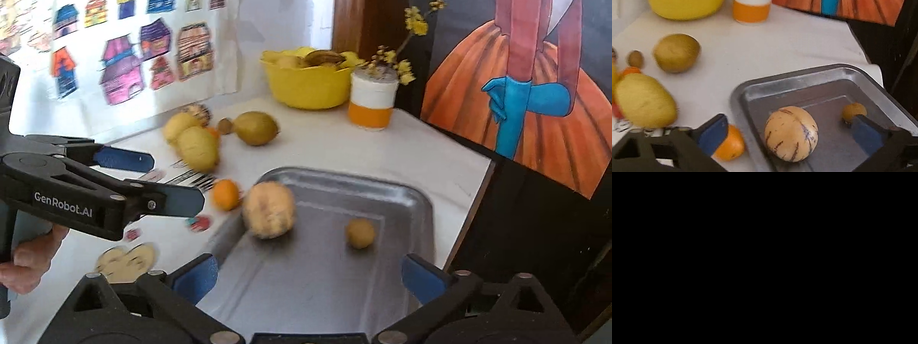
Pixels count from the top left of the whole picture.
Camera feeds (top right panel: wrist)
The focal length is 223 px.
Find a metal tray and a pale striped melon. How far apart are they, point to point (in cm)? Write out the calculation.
Metal tray: pixel (740, 95), depth ≈ 25.8 cm
Pale striped melon: pixel (791, 134), depth ≈ 18.6 cm
Difference in the image plane ≈ 6.4 cm
Depth difference = 25.8 - 18.6 = 7.2 cm
Straight-line distance = √(difference in the image plane² + depth difference²) = √(6.4² + 7.2²) = 9.6 cm
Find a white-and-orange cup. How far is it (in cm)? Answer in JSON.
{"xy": [752, 2], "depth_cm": 41.2}
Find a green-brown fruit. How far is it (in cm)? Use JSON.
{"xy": [676, 52], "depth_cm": 25.6}
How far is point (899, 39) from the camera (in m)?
0.94
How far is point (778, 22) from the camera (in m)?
0.48
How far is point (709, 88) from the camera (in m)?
0.27
